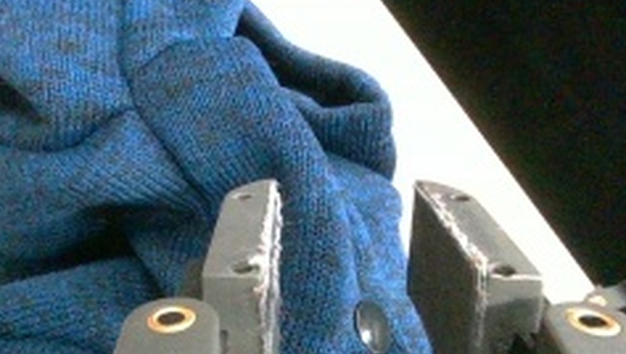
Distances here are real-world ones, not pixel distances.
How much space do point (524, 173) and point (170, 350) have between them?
1.331m

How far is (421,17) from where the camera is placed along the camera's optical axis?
1.347 meters

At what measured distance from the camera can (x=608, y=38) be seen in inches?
45.63

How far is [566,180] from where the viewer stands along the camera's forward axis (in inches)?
49.55

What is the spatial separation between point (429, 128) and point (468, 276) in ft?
1.149

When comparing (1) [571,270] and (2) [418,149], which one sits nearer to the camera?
(2) [418,149]

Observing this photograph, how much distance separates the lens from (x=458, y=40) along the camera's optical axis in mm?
1316

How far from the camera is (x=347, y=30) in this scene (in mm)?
421

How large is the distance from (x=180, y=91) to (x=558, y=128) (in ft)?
3.998

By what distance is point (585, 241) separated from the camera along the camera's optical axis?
1288 millimetres

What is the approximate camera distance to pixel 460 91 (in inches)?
52.75

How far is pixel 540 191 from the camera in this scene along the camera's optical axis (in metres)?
1.292

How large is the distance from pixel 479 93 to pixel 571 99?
0.193 m

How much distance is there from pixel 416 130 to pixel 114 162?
0.280m

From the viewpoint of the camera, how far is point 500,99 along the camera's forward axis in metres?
1.296

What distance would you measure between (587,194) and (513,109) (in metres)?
0.239

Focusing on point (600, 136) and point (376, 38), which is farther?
point (600, 136)

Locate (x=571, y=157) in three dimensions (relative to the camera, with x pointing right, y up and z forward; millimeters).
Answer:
(553, 42, 1243)

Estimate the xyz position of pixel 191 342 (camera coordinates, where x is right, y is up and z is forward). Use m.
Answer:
(-0.014, -0.019, 0.065)

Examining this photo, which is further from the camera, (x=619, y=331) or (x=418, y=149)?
(x=418, y=149)

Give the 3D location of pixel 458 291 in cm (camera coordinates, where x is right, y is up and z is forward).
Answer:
(2.1, -1.7, 8.3)

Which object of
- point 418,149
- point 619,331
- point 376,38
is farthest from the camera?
point 376,38

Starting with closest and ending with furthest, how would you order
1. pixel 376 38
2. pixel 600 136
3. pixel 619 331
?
pixel 619 331
pixel 376 38
pixel 600 136
